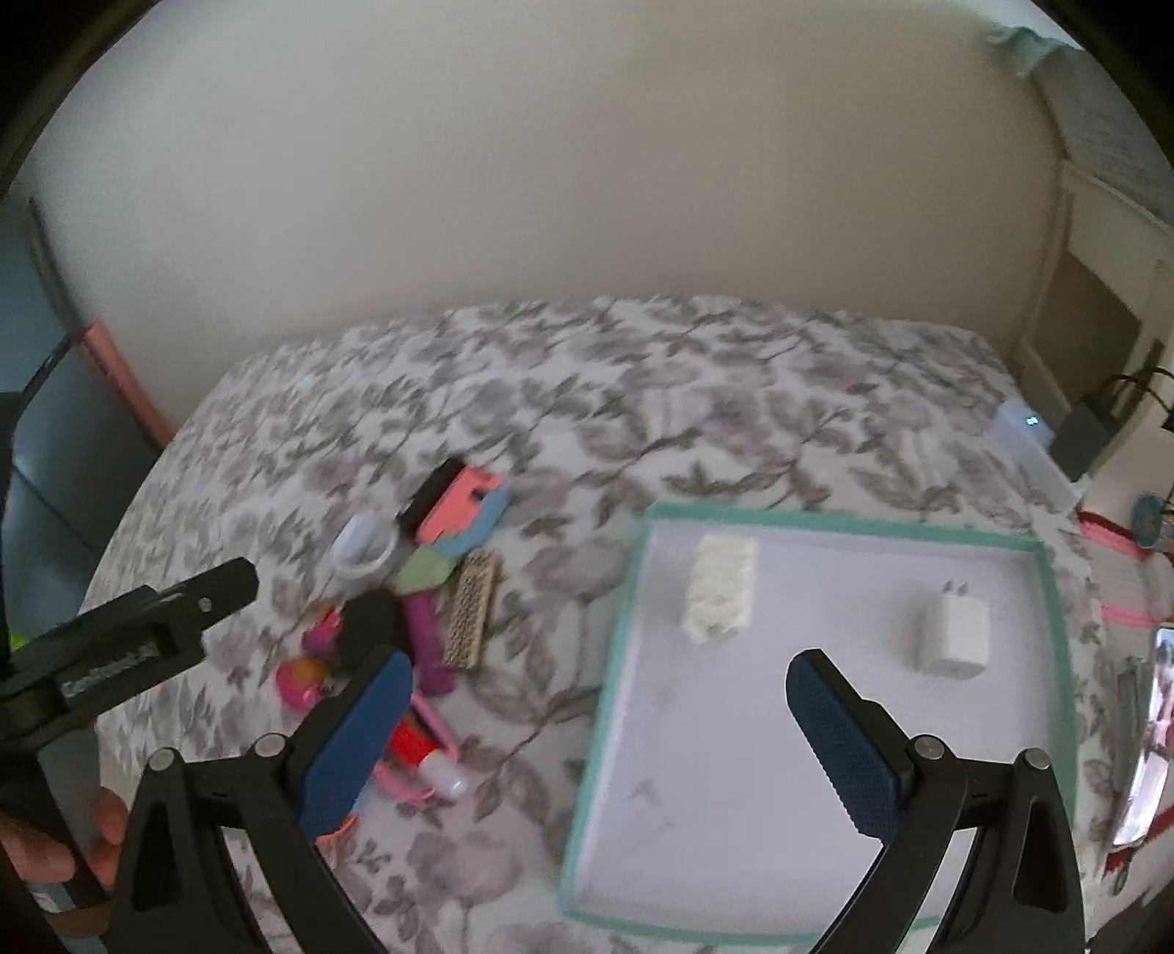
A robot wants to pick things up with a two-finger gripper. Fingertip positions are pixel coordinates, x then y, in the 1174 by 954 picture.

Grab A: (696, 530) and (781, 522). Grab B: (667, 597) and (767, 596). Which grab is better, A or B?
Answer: B

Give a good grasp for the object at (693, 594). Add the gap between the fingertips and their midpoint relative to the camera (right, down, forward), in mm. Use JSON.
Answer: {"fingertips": [[669, 597], [764, 610]], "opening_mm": 54, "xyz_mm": [67, 48, 238]}

